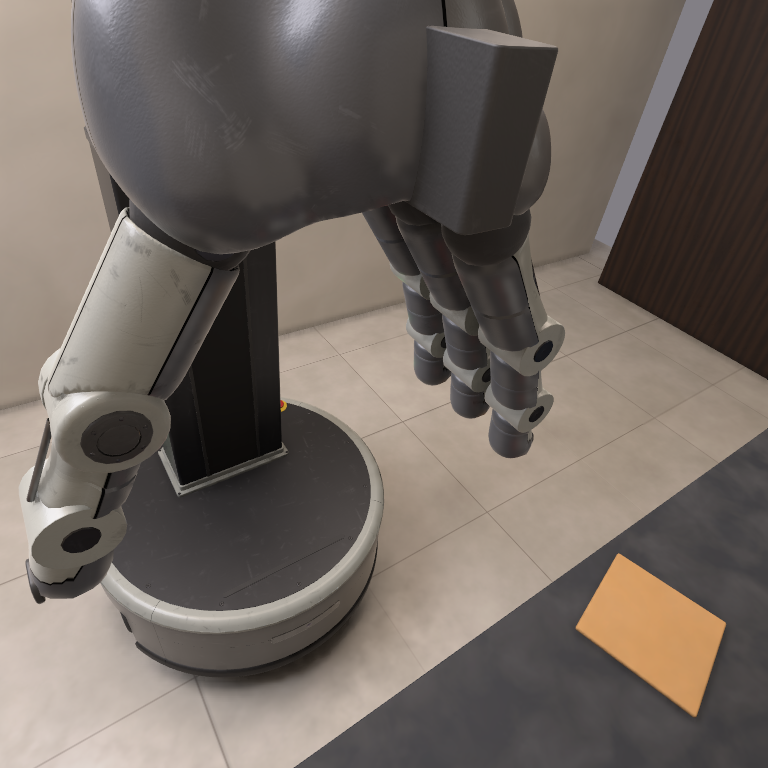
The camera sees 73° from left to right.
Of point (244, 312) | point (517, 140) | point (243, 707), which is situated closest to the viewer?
point (517, 140)

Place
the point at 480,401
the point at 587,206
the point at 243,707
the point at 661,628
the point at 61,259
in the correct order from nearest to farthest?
the point at 480,401 → the point at 661,628 → the point at 243,707 → the point at 61,259 → the point at 587,206

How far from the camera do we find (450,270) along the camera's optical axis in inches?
7.25

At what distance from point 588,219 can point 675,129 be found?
2.019ft

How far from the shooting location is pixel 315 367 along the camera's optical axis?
1.83 meters

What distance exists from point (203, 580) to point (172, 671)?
278 millimetres

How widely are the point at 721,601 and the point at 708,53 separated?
220.6 centimetres

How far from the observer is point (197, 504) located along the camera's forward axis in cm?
103.6

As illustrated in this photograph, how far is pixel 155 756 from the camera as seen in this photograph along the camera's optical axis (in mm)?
928

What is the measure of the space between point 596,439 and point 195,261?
5.734 ft

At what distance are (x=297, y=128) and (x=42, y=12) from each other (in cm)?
141.2

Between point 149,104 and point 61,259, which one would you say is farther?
point 61,259

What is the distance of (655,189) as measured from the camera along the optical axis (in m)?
2.21

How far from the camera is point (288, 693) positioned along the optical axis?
3.373 ft

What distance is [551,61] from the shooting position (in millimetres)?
85

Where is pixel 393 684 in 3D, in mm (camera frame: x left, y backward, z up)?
(-19, -1061, -615)

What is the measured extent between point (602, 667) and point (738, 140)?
2.19 metres

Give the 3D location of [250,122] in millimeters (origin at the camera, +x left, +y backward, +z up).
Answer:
(25, -96, 48)

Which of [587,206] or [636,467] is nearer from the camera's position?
[636,467]

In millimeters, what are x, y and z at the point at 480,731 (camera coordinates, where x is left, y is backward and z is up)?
(-70, -374, -251)

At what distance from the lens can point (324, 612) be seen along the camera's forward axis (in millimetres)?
968

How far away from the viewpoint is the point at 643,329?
227.1cm

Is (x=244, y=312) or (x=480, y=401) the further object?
(x=244, y=312)
